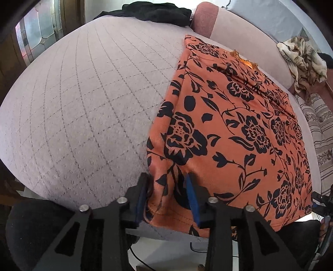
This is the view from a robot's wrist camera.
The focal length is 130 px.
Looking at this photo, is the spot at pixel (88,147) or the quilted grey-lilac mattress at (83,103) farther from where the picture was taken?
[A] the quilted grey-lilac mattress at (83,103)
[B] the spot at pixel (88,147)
A

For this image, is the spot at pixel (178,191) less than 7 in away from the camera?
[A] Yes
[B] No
A

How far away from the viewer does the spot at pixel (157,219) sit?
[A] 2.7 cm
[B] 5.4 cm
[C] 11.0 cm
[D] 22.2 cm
C

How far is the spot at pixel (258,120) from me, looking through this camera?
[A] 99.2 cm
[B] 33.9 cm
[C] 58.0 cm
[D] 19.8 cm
D

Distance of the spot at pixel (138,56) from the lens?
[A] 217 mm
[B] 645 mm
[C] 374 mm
A

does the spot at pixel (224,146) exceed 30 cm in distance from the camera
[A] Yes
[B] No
B

